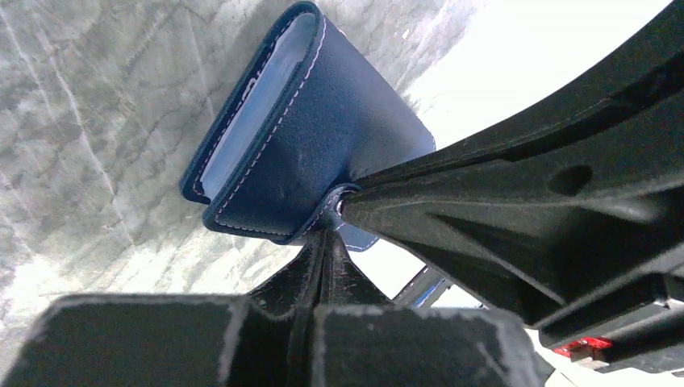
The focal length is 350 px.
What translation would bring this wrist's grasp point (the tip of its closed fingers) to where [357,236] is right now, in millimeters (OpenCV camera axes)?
(14, 2, 19)

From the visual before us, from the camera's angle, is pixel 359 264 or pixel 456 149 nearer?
pixel 456 149

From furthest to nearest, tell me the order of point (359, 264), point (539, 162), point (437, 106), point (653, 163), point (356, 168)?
point (359, 264), point (437, 106), point (356, 168), point (539, 162), point (653, 163)

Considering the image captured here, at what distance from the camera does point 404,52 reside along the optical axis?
15.5 cm

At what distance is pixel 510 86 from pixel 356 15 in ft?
0.56

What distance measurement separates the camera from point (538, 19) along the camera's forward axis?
0.22 metres

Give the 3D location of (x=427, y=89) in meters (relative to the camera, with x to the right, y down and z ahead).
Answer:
(0.045, -0.056, 0.183)

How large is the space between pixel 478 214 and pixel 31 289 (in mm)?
138

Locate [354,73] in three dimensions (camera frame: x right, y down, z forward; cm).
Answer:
(0.4, -4.0, 11.4)

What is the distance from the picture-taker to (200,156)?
0.11 m

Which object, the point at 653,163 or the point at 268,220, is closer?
the point at 653,163

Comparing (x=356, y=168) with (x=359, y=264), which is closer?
(x=356, y=168)

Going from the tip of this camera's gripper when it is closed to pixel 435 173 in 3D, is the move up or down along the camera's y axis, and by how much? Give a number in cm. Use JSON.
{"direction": "up", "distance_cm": 2.5}

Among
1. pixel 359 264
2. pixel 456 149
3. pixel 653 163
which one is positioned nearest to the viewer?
pixel 653 163

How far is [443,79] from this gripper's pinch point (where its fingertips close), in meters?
0.11

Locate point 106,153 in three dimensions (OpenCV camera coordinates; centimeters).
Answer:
(-6.6, -1.2, 9.7)

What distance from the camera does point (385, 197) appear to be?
11.9cm

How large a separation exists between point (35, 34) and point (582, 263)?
150mm

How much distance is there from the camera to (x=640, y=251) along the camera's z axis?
0.270 ft

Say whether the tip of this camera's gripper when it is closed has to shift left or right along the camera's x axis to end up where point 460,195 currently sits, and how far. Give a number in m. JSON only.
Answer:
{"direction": "right", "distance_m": 0.041}

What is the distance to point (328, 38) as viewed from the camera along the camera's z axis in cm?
10.1

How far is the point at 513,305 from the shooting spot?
0.12 m

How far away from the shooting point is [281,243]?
0.460 feet

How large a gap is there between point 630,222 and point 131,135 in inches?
5.28

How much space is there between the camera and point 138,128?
0.325ft

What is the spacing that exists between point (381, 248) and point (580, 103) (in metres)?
0.18
